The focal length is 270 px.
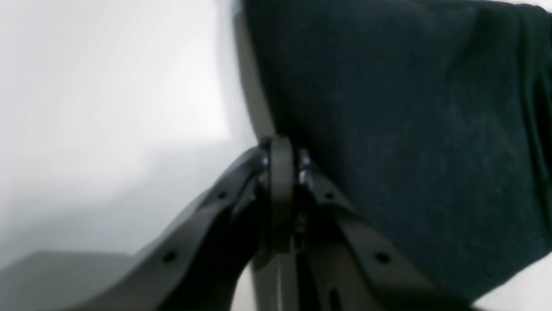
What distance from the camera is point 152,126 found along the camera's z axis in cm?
11.0

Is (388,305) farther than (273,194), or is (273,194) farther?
(273,194)

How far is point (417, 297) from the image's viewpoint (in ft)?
0.170

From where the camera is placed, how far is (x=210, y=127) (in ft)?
0.384

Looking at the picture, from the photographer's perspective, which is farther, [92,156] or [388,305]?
[92,156]

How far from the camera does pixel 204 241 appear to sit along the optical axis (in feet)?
0.222

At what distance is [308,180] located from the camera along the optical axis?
95 millimetres

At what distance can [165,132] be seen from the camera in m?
0.112

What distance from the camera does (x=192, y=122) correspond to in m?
0.115

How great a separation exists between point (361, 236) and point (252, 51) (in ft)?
0.293

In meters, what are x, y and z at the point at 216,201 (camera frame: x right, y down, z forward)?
(-0.018, 0.014, 0.084)

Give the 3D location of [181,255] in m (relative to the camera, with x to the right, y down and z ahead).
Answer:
(-0.022, 0.023, 0.063)

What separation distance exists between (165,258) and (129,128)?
0.065 m

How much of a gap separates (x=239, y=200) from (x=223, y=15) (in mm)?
83

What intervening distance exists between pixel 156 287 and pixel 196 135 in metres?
0.071

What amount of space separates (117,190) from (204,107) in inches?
1.88

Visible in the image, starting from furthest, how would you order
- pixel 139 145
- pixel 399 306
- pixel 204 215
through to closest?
pixel 139 145 → pixel 204 215 → pixel 399 306

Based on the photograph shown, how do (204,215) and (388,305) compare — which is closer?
(388,305)

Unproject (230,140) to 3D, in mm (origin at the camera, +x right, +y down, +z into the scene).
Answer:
(-20, -6, 120)

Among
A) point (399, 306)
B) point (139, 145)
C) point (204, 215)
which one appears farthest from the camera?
point (139, 145)

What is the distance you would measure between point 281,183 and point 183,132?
47mm

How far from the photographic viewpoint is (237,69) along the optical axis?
0.121m

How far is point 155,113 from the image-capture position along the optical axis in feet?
0.361
